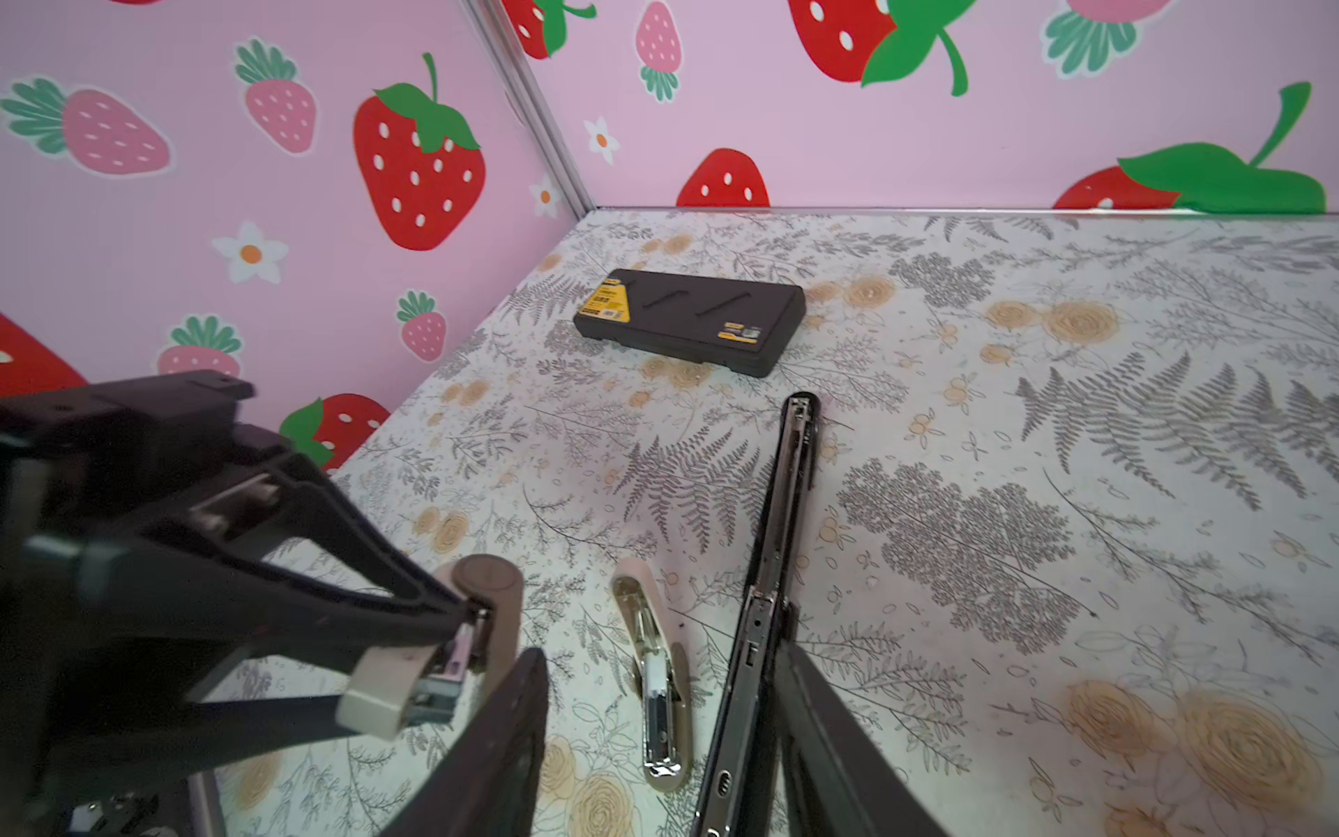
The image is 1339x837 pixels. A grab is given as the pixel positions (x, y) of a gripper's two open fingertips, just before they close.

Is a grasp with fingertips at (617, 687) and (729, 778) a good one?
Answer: No

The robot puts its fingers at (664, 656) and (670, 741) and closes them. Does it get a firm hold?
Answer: No

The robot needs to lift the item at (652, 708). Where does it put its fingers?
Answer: [[608, 623], [682, 617]]

